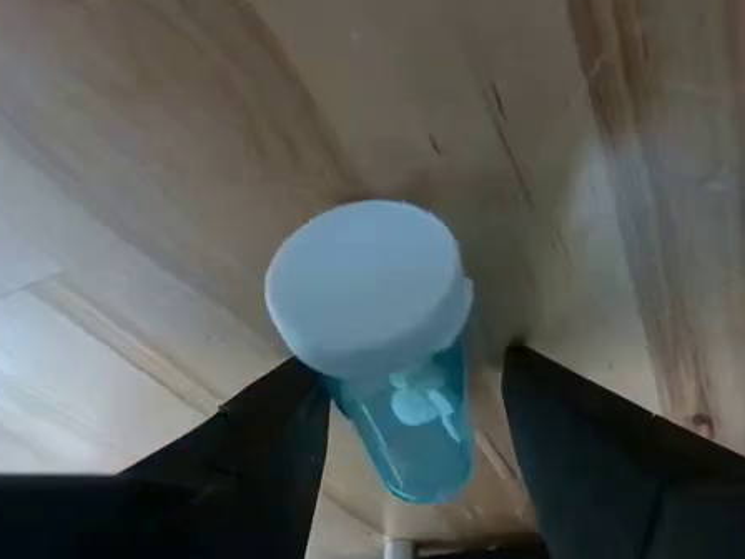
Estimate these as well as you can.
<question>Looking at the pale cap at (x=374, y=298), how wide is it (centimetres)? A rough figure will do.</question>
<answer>Approx. 3 centimetres.</answer>
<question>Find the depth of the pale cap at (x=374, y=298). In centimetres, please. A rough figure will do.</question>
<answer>Approx. 8 centimetres.</answer>
